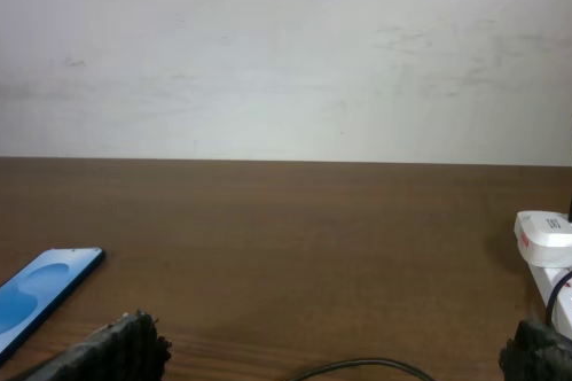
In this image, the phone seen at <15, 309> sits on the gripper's left.
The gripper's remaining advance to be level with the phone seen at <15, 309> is 8 in.
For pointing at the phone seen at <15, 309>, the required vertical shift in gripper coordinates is down.
